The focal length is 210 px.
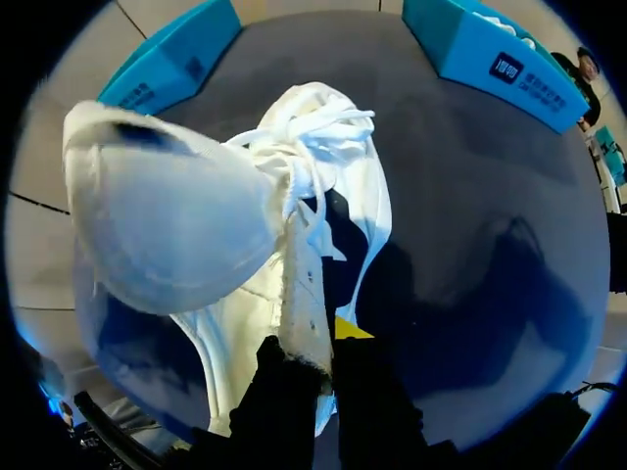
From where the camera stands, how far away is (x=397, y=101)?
8.07 inches

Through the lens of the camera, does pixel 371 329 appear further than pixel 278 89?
No

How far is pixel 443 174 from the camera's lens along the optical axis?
188mm

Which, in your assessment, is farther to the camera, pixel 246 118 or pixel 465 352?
pixel 246 118

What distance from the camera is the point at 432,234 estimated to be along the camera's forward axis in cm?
18.1

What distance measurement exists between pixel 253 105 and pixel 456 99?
0.287 meters

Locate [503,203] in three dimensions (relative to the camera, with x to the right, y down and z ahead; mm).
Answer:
(210, -45, 177)

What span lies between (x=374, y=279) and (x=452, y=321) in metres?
0.095

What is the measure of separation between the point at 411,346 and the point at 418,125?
240 millimetres

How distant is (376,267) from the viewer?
0.183 m

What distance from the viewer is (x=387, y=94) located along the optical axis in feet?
0.680

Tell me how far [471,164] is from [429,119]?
7.5cm

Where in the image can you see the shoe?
(196, 216)

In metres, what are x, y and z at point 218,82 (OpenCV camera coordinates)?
(-0.187, -0.274, 0.241)

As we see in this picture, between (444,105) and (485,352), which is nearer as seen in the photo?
(485,352)

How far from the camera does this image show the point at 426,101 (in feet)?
0.663

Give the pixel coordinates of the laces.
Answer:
(318, 131)

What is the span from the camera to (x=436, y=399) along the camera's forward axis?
15.4cm

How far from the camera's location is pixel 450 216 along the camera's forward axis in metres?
0.182
